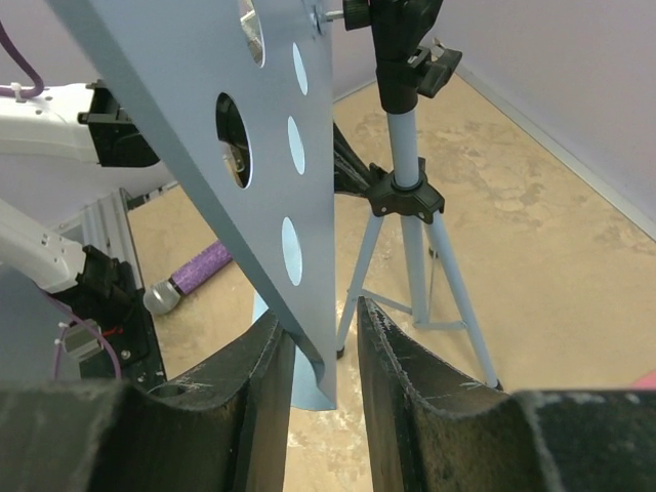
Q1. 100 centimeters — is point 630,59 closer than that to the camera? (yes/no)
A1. Yes

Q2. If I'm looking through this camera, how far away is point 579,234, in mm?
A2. Depth: 644 millimeters.

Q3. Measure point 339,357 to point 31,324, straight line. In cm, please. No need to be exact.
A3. Straight line: 55 centimeters.

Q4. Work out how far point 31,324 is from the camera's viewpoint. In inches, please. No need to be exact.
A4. Close to 30 inches.

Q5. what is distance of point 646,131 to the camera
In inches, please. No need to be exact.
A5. 23 inches or so.

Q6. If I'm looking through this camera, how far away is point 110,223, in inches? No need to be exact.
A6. I'd say 34 inches.

